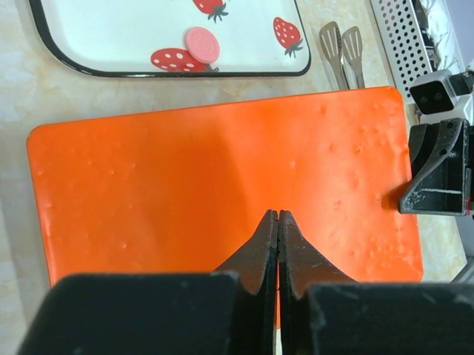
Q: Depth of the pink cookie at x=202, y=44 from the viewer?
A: I'd estimate 39.5 cm.
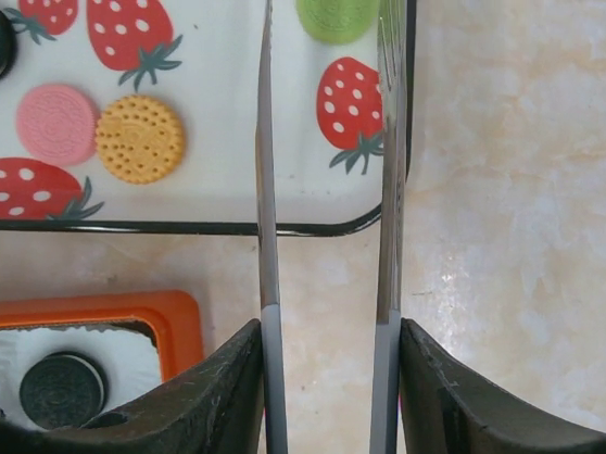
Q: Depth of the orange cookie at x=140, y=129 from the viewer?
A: I'd estimate 25.9 cm.
